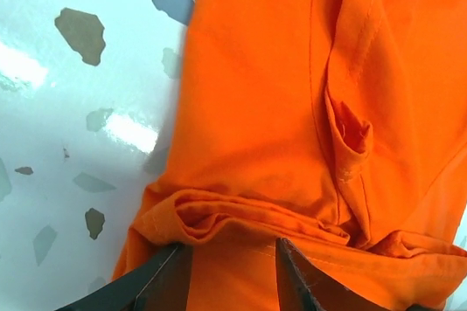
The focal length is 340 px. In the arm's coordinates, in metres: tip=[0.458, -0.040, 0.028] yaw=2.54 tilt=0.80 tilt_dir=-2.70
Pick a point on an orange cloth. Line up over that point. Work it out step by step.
Orange cloth: at (344, 98)
Going straight down, the gripper lands at: (226, 239)
Gap right in the image ≈ 0.069 m
Gap up in the image ≈ 0.066 m
Image right, in the arm's axes = (cos(yaw), sin(yaw)) = (cos(2.54), sin(2.54)) = (-0.824, 0.566)
Image up, in the arm's axes = (-sin(yaw), cos(yaw)) = (-0.566, -0.824)
Move = gap right × image right + gap up × image up = 0.069 × (-0.824, 0.566) + 0.066 × (-0.566, -0.824) = (-0.094, -0.015) m
Target = tip + move = (0.458, -0.040) + (-0.094, -0.015) = (0.364, -0.055) m
Length of the move = √((-0.094)² + (-0.015)²) = 0.095 m
Already lined up (within 0.02 m)? 0.095 ≥ 0.02, so no
